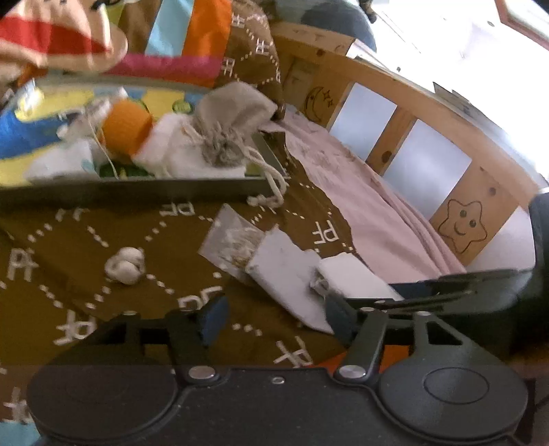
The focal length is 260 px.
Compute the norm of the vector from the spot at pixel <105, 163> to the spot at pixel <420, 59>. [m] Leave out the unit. 2.445
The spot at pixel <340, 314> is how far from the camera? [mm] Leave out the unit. 113
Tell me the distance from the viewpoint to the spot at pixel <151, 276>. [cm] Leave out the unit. 16.6
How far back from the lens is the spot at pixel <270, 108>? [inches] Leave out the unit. 11.2
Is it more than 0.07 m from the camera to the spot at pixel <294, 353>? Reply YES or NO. YES
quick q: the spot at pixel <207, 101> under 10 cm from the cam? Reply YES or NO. NO
